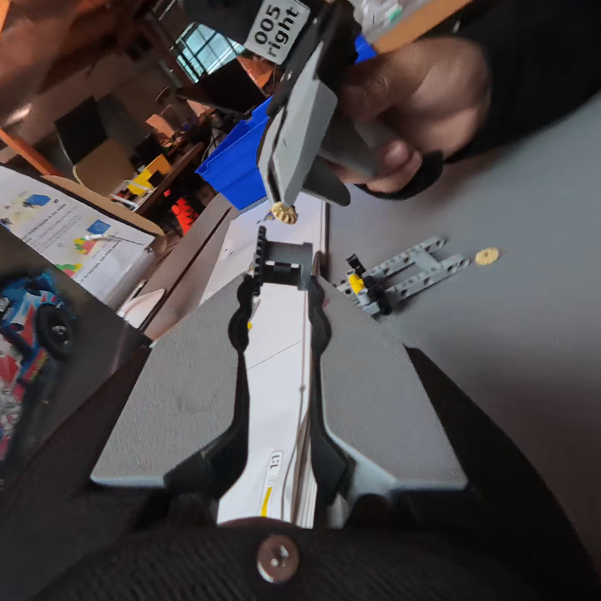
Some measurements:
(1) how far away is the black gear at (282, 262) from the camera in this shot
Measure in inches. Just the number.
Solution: 5.4
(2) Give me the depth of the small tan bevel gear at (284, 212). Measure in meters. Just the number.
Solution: 0.161
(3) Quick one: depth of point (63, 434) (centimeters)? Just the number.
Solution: 6.8
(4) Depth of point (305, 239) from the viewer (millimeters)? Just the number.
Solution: 400
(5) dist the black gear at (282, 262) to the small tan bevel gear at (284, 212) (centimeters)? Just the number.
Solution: 3.5
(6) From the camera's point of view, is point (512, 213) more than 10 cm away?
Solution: yes
